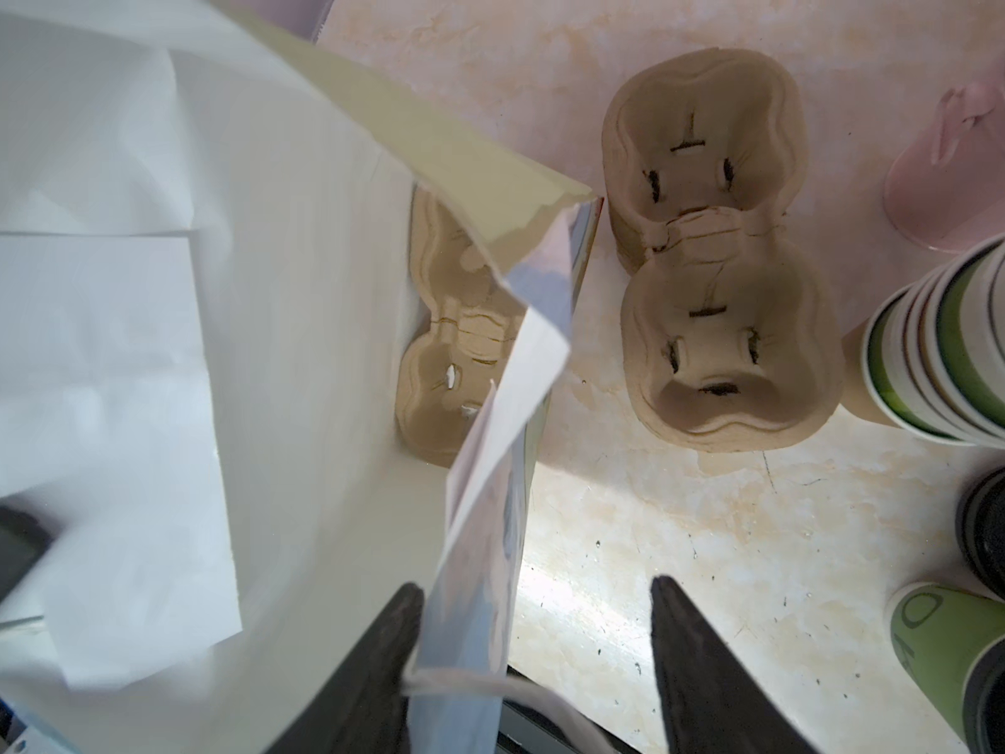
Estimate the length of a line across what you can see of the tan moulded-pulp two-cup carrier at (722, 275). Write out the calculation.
Real span ≈ 21.8 cm
Opposite edges: (694, 52), (744, 450)
Span in the image = √((744 − 694)² + (450 − 52)²) = 401 px
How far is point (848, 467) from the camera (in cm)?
31.5
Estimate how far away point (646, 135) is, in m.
0.27
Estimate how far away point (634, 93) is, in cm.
25.6
